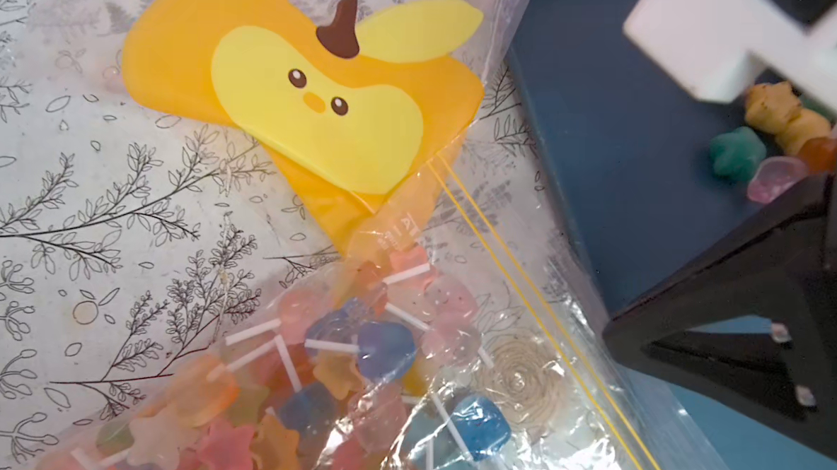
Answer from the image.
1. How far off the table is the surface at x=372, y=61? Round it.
3 cm.
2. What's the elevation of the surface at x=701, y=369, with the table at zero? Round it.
5 cm.
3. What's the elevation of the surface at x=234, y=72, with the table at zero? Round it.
4 cm.
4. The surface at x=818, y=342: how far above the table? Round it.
9 cm.
